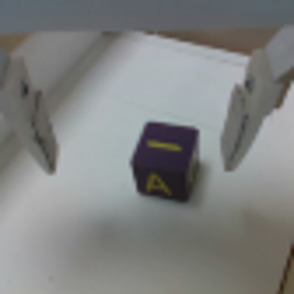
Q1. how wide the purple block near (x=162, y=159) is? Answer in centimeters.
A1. 3.5 centimeters.

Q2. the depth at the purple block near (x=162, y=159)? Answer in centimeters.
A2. 21.8 centimeters.

